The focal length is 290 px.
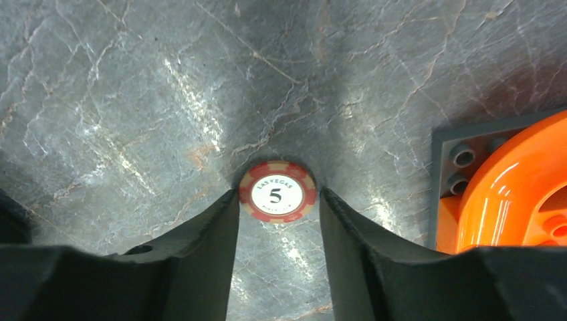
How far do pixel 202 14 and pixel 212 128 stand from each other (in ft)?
0.154

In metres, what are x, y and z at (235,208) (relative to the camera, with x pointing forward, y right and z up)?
(0.140, -0.023, -0.023)

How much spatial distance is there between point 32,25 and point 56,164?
0.066 metres

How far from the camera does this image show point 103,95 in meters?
0.123

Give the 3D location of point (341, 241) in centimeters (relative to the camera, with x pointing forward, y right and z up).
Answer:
(10.2, 2.1, -2.8)

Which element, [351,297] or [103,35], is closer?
[351,297]

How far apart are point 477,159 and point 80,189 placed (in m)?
0.194

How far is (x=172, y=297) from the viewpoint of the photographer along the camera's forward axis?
0.062 metres

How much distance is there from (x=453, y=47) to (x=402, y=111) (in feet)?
0.099

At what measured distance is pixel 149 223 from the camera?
0.164m

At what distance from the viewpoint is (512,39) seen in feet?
0.360

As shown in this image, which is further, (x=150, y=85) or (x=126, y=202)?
(x=126, y=202)

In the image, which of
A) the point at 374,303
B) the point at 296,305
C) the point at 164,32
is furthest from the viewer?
the point at 296,305

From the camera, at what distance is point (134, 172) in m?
0.145

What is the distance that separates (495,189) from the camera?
0.377 feet

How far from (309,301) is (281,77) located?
0.529 ft

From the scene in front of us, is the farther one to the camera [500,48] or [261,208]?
[261,208]

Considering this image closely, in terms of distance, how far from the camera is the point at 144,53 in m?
0.113

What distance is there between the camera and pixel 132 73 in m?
0.118

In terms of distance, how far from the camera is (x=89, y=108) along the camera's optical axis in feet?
0.413

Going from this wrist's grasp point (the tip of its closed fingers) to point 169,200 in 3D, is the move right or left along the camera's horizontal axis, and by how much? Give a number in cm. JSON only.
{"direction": "left", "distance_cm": 5.9}

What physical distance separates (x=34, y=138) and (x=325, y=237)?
5.71 inches

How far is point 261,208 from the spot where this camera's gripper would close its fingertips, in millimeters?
12

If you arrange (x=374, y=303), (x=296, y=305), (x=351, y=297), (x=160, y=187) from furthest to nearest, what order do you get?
(x=296, y=305), (x=160, y=187), (x=351, y=297), (x=374, y=303)

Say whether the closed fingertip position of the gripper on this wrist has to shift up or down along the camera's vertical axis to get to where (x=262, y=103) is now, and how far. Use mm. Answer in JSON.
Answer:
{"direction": "up", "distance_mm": 42}

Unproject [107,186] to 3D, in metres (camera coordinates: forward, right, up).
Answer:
(0.150, -0.091, -0.013)

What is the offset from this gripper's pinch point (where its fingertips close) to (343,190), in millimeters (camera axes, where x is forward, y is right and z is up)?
(1, 33, 2)
